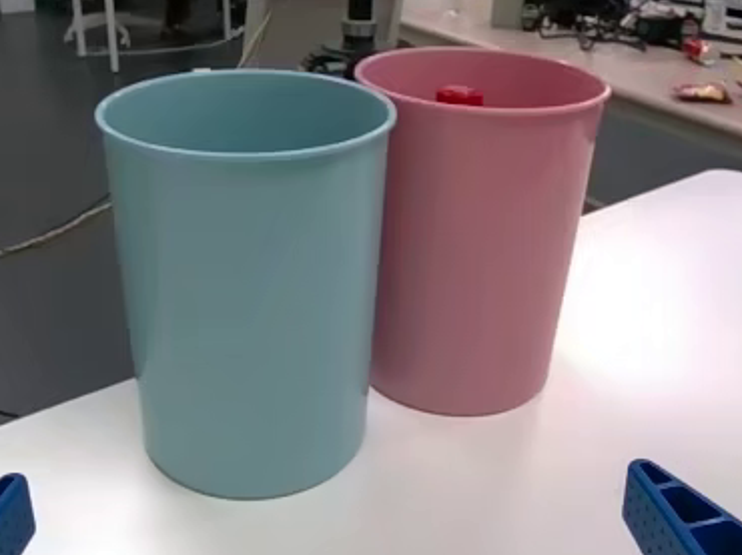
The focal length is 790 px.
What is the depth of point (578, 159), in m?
0.48
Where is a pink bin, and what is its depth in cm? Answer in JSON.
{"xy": [472, 223], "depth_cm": 47.8}
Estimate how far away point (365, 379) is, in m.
0.50
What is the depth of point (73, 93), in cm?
453.0
